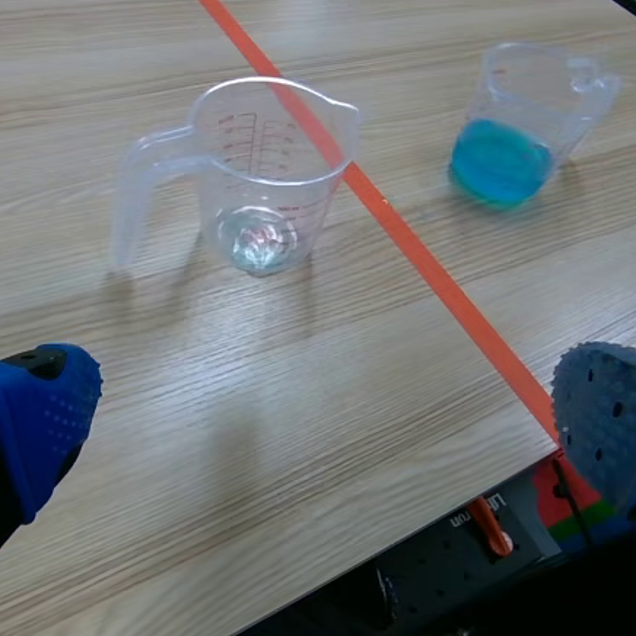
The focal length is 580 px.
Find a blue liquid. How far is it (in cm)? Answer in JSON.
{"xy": [502, 165], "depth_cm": 42.2}
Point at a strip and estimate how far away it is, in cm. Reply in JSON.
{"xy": [476, 326], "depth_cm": 37.5}
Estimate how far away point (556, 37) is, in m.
0.639
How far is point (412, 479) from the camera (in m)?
0.307
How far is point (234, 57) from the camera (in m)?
0.502
